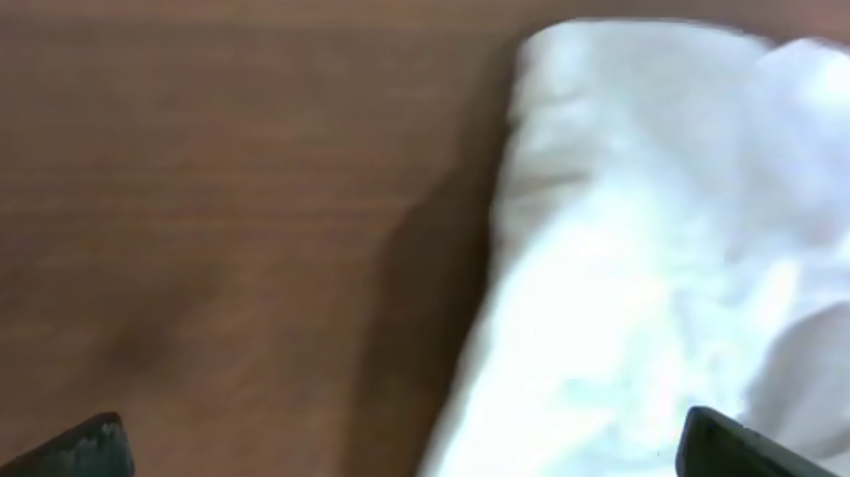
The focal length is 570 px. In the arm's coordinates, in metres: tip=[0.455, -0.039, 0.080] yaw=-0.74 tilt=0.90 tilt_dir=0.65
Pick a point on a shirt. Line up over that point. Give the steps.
Shirt: pixel (670, 257)
Going straight down, the gripper lands at: (337, 466)
Offset right in the image: about 0.127 m
Offset up in the image: about 0.080 m
Image right, in the arm's axes = (cos(yaw), sin(yaw)) = (cos(-0.74), sin(-0.74)) = (0.738, -0.674)
Image up, in the arm's axes = (-sin(yaw), cos(yaw)) = (0.674, 0.738)
Move = offset right * image right + offset up * image up = 0.127 * (0.738, -0.674) + 0.080 * (0.674, 0.738) = (0.148, -0.027) m
Goal = tip + move = (0.455, -0.039) + (0.148, -0.027) = (0.603, -0.066) m
Distance to move = sqrt(0.148^2 + (-0.027)^2) = 0.150 m
Lined up to begin with (within 0.02 m)? 0.150 >= 0.02, so no
